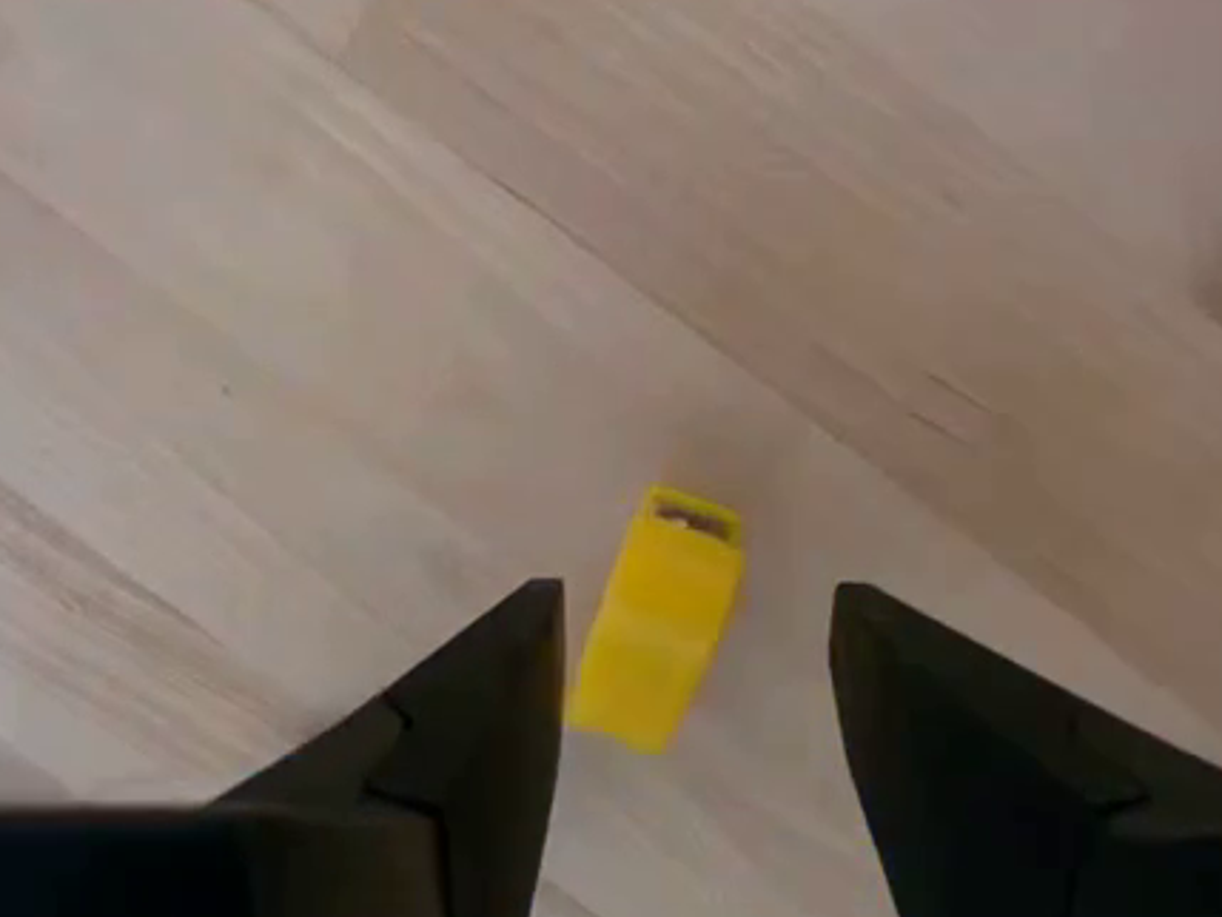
Question: Verify: width of the small yellow stapler > 1.7 inches?
Answer: No.

Question: In this picture, how far from the camera is the small yellow stapler, in inches? Roughly is fine. Use a full sentence.
Answer: The scene depth at the small yellow stapler is 5 inches.

